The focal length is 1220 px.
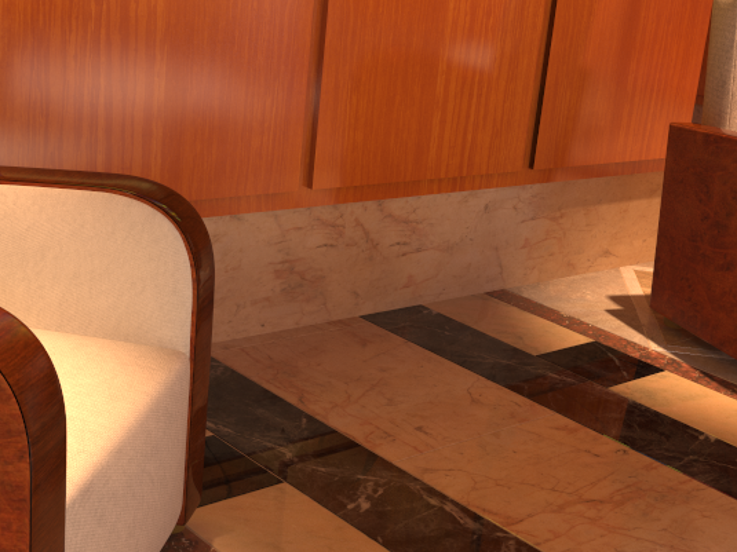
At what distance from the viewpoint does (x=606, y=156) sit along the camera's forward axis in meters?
3.69

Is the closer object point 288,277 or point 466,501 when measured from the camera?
point 466,501

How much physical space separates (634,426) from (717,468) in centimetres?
24

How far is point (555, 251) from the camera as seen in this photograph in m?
3.72

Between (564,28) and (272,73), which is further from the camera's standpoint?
(564,28)

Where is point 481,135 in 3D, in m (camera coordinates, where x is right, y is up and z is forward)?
(0.31, 0.38, 3.31)

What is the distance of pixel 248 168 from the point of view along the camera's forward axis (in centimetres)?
284

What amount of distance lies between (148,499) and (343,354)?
1.26 metres

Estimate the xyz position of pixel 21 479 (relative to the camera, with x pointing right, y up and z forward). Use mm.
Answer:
(-367, -216, 1328)

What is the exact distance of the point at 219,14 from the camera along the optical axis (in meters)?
2.67

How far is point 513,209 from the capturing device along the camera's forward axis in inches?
139

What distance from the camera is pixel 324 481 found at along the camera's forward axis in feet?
7.64

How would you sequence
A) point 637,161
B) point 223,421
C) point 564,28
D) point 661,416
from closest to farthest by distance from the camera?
point 223,421
point 661,416
point 564,28
point 637,161

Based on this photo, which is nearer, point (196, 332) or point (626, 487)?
point (196, 332)

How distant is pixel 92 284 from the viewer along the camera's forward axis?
1925 mm

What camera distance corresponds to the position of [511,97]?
11.0 ft

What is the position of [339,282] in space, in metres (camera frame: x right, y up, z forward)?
(-0.07, -0.02, 3.18)

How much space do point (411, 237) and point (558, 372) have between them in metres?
0.58

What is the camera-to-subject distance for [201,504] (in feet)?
7.23

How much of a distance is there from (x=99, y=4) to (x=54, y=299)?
792mm

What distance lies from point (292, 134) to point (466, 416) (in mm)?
781

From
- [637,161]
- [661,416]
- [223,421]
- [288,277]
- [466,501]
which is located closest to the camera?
[466,501]

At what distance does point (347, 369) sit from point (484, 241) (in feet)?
2.58
